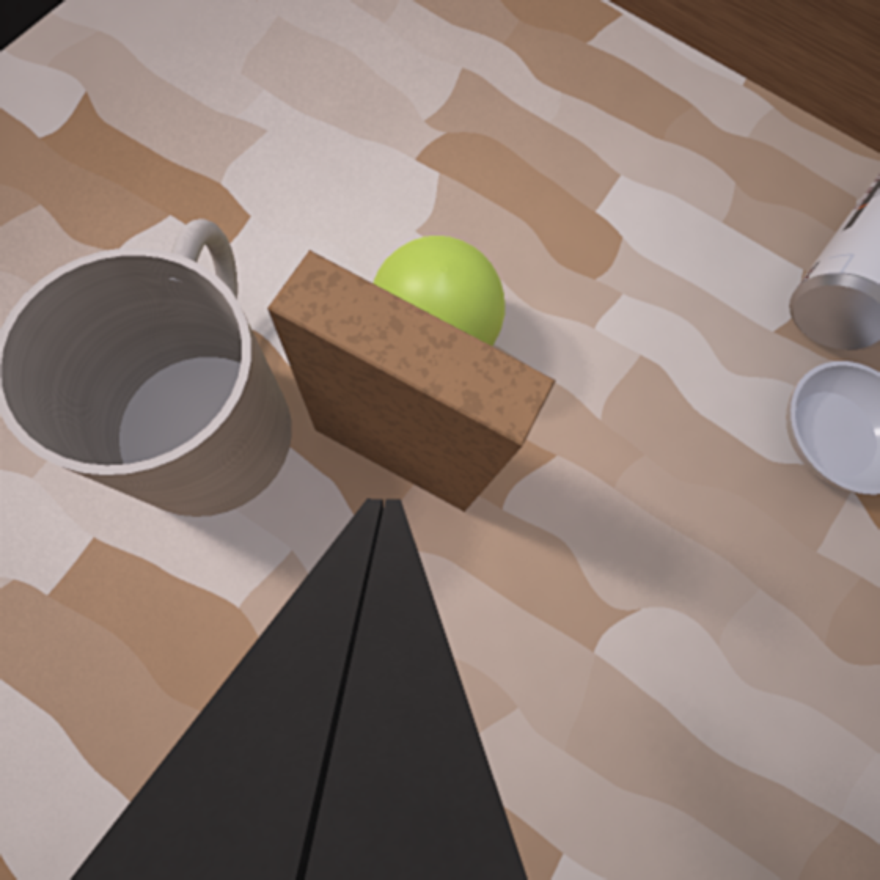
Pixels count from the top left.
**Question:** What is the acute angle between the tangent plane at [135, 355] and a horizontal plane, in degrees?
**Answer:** 90 deg

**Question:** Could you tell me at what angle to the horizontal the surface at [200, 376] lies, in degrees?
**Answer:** 0 deg

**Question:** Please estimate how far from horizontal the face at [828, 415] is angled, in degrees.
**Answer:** 0 deg

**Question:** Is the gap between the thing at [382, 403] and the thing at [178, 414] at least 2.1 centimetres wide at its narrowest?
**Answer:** no

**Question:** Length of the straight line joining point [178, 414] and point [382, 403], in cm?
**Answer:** 14.0 centimetres

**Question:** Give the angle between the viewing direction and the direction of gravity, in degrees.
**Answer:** 17 deg

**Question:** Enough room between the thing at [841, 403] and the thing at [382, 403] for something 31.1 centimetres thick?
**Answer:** no

